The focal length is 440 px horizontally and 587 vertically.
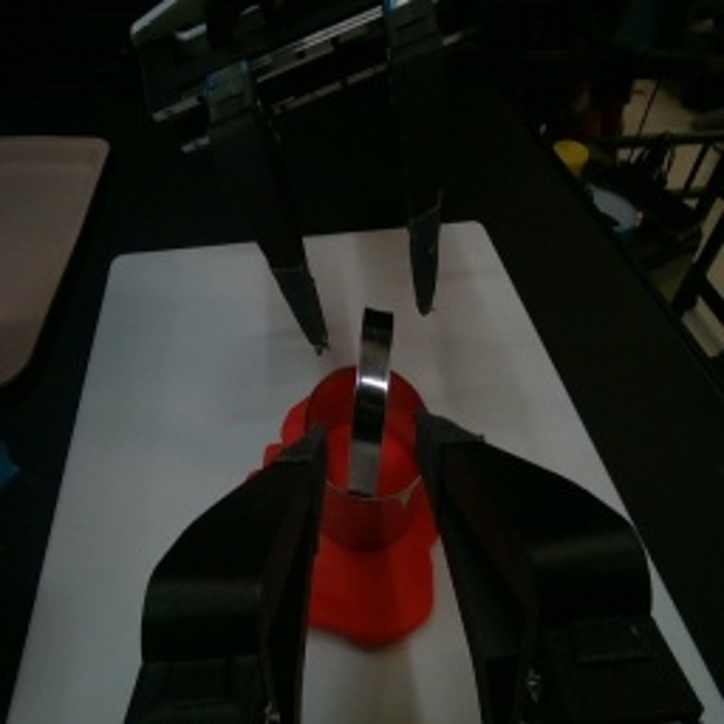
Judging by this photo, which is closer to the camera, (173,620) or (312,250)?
(173,620)

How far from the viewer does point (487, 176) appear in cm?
37.7

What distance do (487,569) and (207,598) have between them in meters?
0.07

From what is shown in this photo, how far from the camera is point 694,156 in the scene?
1174 mm

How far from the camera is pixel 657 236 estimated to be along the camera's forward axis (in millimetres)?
591

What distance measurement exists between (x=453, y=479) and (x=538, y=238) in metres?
0.27

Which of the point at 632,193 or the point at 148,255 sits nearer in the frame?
the point at 148,255

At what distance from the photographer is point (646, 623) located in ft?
0.23

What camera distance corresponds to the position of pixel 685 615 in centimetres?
19.0

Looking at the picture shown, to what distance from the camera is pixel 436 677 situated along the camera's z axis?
0.17m

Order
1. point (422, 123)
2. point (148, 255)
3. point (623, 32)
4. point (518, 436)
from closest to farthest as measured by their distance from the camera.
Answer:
point (422, 123)
point (518, 436)
point (148, 255)
point (623, 32)

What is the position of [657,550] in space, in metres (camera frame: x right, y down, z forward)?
(0.139, 0.065, 0.205)

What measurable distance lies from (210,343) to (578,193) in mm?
311

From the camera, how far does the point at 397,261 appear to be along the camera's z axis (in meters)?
0.31

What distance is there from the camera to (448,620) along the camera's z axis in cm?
18.2

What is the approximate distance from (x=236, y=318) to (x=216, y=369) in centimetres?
3.2

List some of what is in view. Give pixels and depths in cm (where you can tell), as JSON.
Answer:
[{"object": "dough", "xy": [363, 538], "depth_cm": 18.3}, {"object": "cutter", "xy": [380, 425]}]

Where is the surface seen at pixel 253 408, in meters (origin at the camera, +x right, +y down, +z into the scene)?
(-0.057, 0.018, 0.234)
